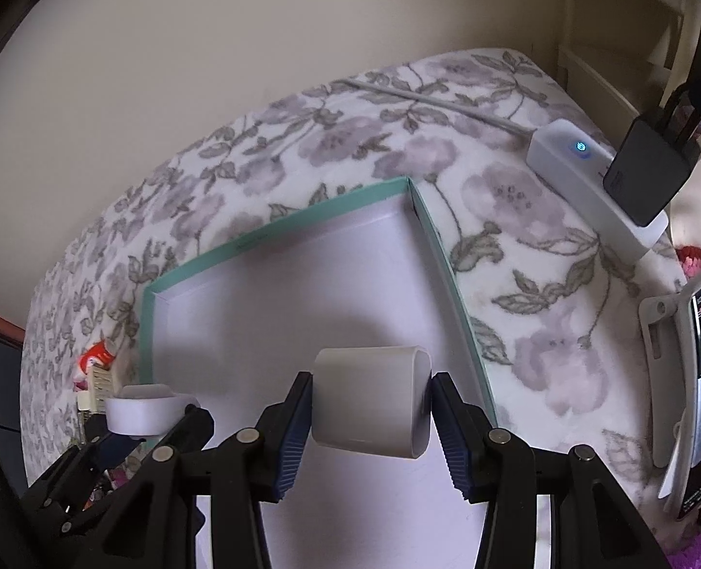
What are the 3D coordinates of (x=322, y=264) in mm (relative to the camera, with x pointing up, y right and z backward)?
(14, -19, -201)

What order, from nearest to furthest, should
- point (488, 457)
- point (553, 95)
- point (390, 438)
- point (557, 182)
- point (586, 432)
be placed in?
point (488, 457) → point (390, 438) → point (586, 432) → point (557, 182) → point (553, 95)

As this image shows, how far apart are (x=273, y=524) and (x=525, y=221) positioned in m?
0.262

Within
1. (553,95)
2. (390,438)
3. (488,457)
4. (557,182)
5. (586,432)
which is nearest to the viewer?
(488,457)

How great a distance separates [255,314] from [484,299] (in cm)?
15.1

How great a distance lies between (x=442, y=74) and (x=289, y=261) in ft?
0.861

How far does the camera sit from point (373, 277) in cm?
18.7

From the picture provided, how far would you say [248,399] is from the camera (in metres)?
0.180

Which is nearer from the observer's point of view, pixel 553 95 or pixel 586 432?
pixel 586 432

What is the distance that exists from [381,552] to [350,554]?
0.064 feet

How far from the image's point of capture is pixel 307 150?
0.844ft

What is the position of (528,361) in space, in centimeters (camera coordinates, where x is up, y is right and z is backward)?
(-4.2, 9.9, -14.2)

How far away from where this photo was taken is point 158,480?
0.051 meters

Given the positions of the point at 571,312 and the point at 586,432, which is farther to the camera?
the point at 571,312

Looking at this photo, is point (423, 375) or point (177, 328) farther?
point (177, 328)

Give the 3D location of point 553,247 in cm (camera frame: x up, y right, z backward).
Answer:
(2.6, 13.1, -16.0)

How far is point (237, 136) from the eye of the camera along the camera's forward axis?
31.2 centimetres

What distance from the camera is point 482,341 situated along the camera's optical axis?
15.5 centimetres

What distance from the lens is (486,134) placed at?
209mm

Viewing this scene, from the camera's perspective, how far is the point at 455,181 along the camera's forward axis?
0.199 m

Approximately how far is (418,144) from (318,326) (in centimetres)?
16.5

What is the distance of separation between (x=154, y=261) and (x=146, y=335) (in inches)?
4.16

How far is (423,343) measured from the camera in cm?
16.2
